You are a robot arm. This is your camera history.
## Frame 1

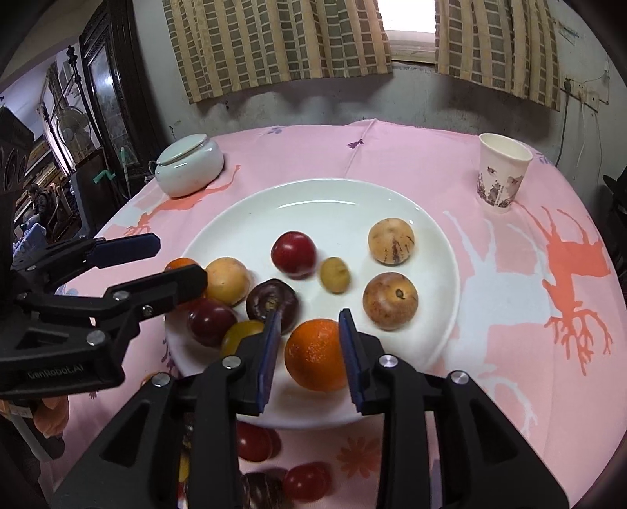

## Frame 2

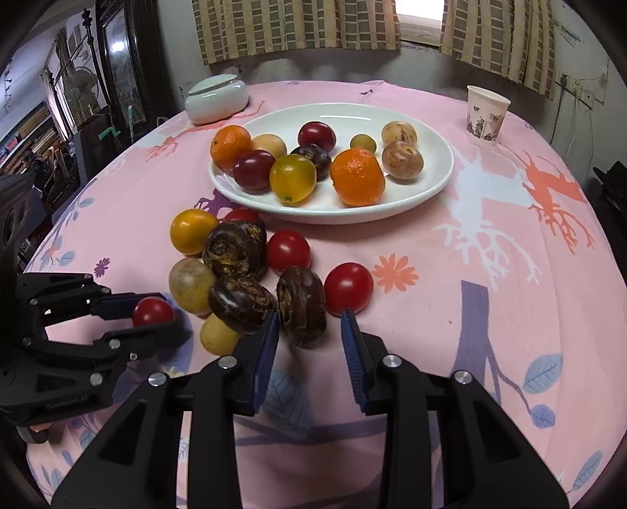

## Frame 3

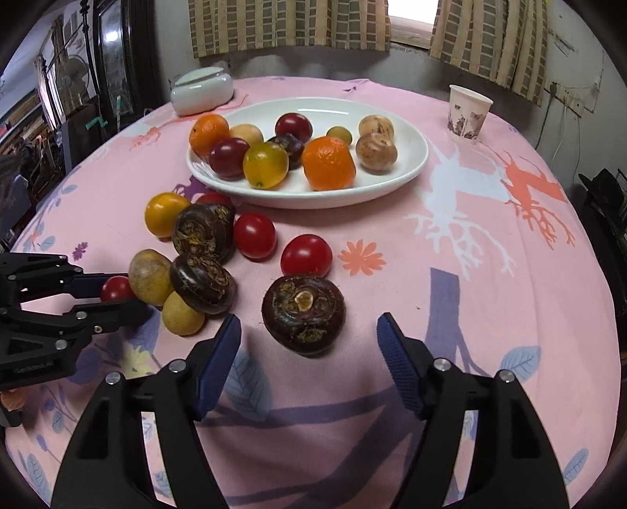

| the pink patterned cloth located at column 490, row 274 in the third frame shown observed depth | 14.8 cm |
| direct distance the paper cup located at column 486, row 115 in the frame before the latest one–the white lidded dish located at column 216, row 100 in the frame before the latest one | 46.5 cm |
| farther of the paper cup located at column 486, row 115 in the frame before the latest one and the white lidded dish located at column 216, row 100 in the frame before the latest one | the white lidded dish |
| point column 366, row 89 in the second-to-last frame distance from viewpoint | 42.3 cm |
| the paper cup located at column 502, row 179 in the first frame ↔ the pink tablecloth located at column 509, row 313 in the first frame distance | 15.1 cm |
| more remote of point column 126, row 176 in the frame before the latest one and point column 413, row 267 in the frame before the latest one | point column 126, row 176 in the frame before the latest one |
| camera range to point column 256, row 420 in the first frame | 11.5 cm |
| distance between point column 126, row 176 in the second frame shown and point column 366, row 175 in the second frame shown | 39.7 cm |
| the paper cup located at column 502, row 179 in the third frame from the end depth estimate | 19.7 cm |
